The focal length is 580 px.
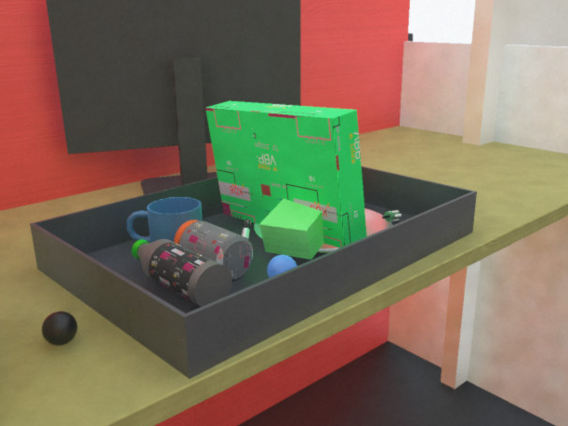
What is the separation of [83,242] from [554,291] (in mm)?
1328

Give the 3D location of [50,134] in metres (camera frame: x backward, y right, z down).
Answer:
(-1.188, -0.478, -0.161)

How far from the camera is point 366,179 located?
1.148 meters

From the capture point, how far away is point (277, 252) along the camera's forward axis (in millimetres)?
887

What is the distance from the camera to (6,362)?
2.145 ft

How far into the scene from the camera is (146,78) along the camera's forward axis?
118.1 cm

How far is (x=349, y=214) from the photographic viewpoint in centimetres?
85.6

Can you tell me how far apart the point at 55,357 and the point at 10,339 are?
0.081 metres

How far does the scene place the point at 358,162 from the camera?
2.785 feet

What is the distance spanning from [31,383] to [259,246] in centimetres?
43.2

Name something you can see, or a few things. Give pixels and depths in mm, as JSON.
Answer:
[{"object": "box", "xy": [290, 163], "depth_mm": 888}, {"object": "ball", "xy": [59, 328], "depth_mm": 666}, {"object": "bottle", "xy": [183, 271], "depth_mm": 752}, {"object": "monitor", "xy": [168, 68], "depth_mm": 1188}]

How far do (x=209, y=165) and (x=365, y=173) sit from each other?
0.478m

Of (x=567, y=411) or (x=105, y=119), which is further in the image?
(x=567, y=411)

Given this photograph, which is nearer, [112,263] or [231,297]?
[231,297]

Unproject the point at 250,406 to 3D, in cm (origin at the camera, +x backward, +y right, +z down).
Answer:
(-178.9, -10.4, 60.0)

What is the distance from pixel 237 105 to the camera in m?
0.979

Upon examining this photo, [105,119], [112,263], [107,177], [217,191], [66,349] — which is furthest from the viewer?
[107,177]

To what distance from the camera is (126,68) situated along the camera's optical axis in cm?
116.4
